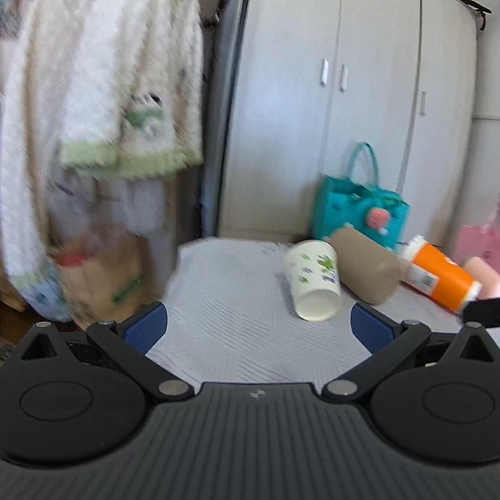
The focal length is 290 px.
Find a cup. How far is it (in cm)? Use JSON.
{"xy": [310, 269], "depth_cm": 32.0}
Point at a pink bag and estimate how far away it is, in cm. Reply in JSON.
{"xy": [490, 242], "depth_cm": 78.9}
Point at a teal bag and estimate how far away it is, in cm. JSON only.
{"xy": [343, 202], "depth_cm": 81.8}
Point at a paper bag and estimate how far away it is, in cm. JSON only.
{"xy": [101, 278], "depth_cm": 82.1}
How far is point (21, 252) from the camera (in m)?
0.56
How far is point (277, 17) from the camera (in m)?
0.75
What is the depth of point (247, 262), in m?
0.42
